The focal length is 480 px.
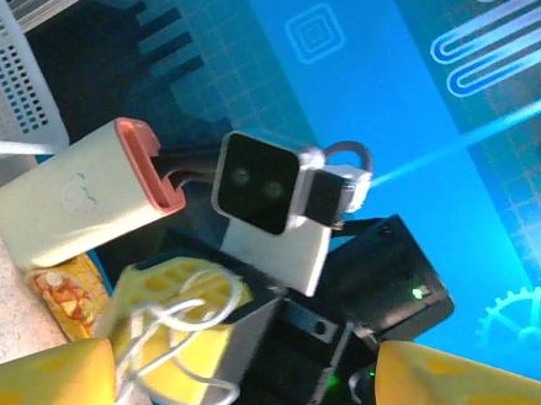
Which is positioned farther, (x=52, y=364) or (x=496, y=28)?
(x=496, y=28)

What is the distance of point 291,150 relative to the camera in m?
0.21

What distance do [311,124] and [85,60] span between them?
0.39m

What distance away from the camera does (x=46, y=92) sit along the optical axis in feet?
2.04

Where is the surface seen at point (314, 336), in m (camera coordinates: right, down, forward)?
(0.019, 0.060, 0.217)

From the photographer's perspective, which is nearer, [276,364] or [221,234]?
[276,364]

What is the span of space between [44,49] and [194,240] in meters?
0.71

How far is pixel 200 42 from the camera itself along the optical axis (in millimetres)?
751

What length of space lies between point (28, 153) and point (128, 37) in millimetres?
320

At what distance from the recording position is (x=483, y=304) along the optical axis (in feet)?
2.44

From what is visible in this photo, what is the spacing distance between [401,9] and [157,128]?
16.38 inches

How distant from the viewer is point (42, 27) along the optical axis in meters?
0.78

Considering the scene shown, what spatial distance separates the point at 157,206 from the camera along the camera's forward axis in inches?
21.86

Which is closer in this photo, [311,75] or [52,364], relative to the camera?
[52,364]

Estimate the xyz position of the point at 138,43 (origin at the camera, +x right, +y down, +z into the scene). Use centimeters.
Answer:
(-21.5, -25.9, 76.2)

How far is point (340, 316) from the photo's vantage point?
21.8 centimetres

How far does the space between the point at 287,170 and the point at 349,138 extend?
1.791 feet

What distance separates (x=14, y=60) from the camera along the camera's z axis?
2.035 feet

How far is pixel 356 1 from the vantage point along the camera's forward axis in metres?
0.72

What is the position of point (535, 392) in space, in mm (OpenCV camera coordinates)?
(39, 28, 73)

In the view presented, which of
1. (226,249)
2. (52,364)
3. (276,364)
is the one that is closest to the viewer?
(52,364)

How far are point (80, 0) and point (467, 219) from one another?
70.6 cm

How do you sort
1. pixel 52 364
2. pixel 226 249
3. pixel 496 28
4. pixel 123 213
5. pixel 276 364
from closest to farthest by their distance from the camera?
pixel 52 364
pixel 276 364
pixel 226 249
pixel 123 213
pixel 496 28
